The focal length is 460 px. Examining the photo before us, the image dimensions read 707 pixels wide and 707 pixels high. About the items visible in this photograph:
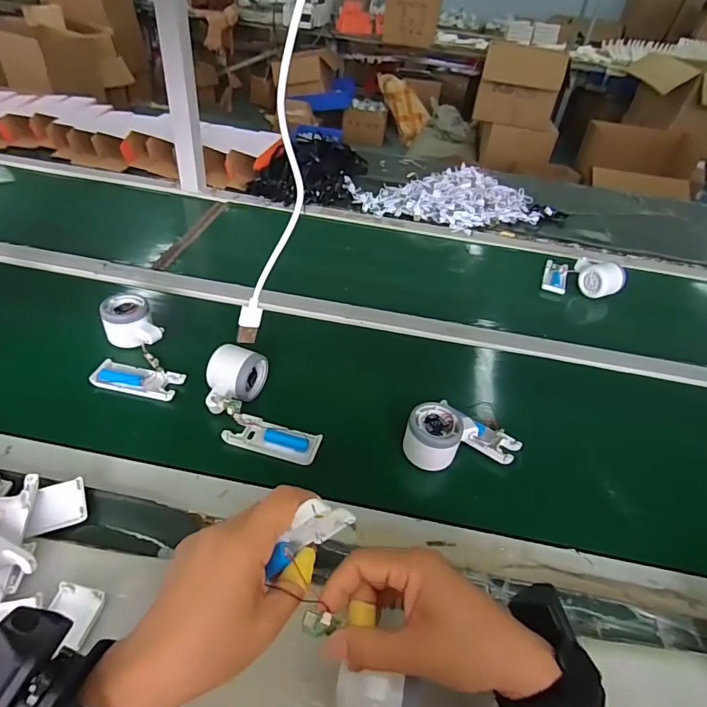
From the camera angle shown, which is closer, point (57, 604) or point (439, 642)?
point (439, 642)

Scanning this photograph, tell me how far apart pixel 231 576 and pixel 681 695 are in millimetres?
374

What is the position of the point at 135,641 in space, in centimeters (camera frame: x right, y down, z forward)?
(-12.1, 16.0, 25.6)

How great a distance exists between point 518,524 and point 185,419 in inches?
17.50

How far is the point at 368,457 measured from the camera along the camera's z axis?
1.877ft

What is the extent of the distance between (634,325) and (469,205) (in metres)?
0.712

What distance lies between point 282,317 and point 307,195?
0.449m

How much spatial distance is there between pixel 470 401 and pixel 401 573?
354 mm

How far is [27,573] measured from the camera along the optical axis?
368 mm

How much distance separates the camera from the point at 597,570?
1.428 ft

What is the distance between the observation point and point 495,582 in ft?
1.374

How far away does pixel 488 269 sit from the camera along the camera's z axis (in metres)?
0.866

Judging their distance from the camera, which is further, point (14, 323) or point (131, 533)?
point (14, 323)

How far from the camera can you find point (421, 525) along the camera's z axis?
1.488 ft

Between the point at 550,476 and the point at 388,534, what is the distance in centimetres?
24.7

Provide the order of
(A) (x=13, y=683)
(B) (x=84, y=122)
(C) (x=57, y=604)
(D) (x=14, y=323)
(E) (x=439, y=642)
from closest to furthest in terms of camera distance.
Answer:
(A) (x=13, y=683) → (E) (x=439, y=642) → (C) (x=57, y=604) → (D) (x=14, y=323) → (B) (x=84, y=122)

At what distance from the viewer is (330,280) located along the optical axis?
2.720 ft

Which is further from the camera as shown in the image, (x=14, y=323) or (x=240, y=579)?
(x=14, y=323)

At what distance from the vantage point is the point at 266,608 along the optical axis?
0.266m

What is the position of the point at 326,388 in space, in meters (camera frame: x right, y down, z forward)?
(-0.036, 0.047, 0.625)

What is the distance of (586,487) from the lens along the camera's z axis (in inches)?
21.05

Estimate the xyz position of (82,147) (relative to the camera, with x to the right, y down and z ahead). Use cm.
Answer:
(-61.3, -46.6, 103.9)

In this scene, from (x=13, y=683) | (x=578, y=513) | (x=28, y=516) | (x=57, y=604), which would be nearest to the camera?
(x=13, y=683)
